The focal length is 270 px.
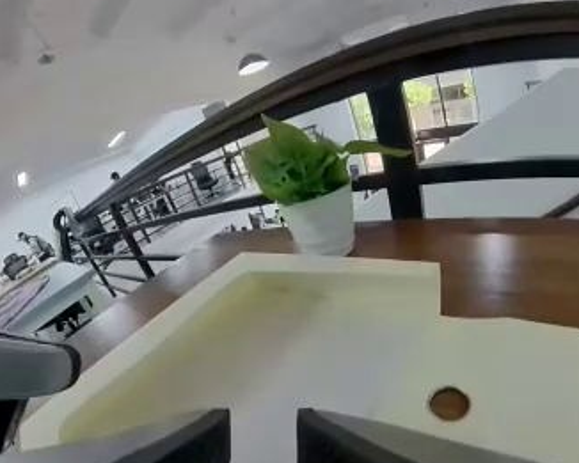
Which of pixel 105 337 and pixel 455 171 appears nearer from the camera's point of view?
pixel 105 337

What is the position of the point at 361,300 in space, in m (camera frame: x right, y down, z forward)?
(0.070, 0.065, 0.249)

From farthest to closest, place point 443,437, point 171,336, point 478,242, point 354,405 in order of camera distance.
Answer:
1. point 478,242
2. point 171,336
3. point 354,405
4. point 443,437

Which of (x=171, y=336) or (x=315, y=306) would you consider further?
(x=315, y=306)

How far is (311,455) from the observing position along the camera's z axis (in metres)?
0.083

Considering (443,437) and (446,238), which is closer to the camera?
(443,437)

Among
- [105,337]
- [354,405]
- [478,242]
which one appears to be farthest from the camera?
[105,337]

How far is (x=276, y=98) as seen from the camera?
0.519 metres

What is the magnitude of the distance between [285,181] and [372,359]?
233 millimetres

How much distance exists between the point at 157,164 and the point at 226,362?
78.5 centimetres

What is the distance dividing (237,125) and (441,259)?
0.499 metres

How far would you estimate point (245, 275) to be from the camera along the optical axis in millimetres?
280

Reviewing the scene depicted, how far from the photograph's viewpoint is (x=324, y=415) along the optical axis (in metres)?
0.090

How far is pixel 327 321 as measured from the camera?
0.254 meters

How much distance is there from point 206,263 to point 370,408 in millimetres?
453

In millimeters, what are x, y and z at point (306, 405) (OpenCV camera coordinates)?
(15, 127, 173)

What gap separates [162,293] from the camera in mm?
471

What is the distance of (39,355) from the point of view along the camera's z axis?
0.085 metres

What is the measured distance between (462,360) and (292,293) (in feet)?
0.573

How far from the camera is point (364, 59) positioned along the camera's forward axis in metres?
0.408

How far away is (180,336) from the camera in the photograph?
219 millimetres

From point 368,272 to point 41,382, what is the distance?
237 millimetres

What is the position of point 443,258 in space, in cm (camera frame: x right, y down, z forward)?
(18.4, 2.7, 30.4)
